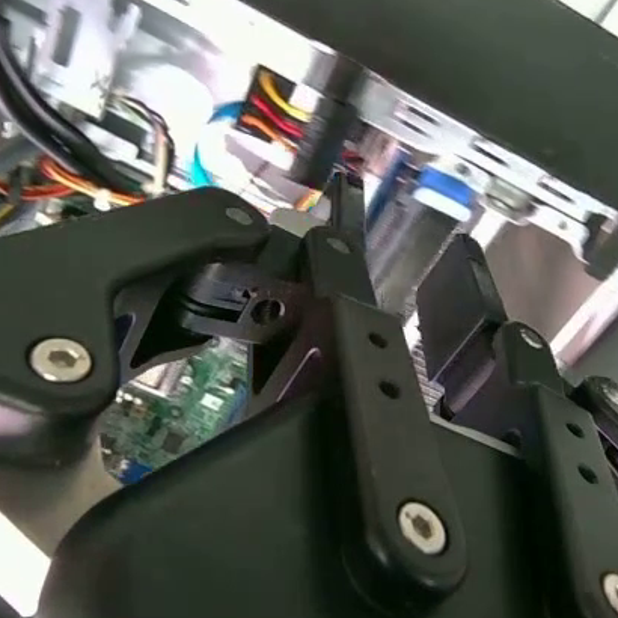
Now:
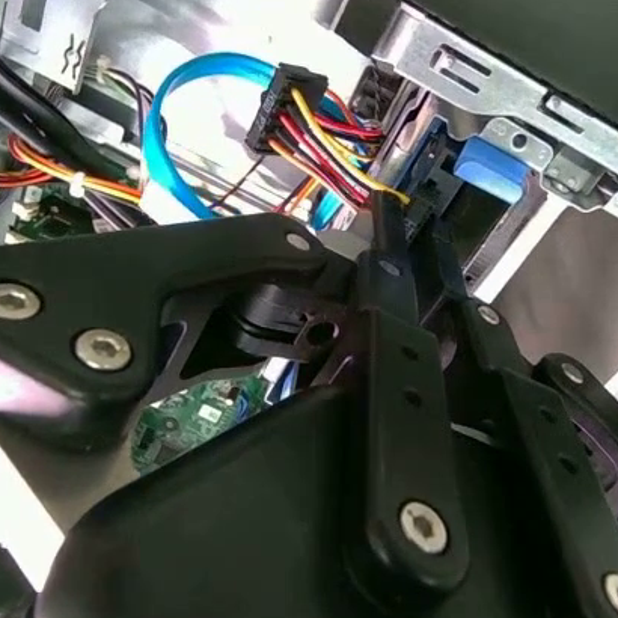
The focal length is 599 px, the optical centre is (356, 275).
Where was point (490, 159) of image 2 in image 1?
[442, 184]
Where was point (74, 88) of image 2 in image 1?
[98, 115]
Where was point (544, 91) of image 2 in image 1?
[475, 134]
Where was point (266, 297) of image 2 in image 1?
moved
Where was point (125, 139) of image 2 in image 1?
[139, 156]
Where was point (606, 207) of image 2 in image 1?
[534, 220]
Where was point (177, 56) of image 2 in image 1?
[182, 81]
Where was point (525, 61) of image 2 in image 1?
[459, 114]
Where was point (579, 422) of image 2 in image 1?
on the gripper
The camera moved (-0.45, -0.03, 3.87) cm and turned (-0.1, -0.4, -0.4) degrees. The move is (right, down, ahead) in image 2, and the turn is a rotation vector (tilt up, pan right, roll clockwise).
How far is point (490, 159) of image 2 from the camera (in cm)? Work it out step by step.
Same point in image 1: (442, 184)
Lens distortion: small
Without the rotation = (442, 184) rotated by (0.1, 0.4, 0.4) degrees = (447, 183)
Shift in x = 447 − 490 = -43 px
Pixels from centre = 447 − 356 = 91 px
Depth = (focal length × move right − pixels from centre × move ahead) / shift = (599 × (-0.45) − 91 × 3.87) / (-43) = (-269.55 − 352.17) / (-43) = -621.72 / (-43) = 14.5 cm
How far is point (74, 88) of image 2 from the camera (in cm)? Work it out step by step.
Same point in image 1: (98, 115)
Lens distortion: small
Without the rotation = (98, 115) rotated by (0.1, 0.4, 0.4) degrees = (104, 113)
Shift in x = 104 − 74 = 30 px
Pixels from centre = 104 − 356 = -252 px
Depth = (focal length × move right − pixels from centre × move ahead) / shift = (599 × (-0.45) − (-252) × 3.87) / 30 = (-269.55 − (-975.24)) / 30 = 705.69 / 30 = 23.5 cm
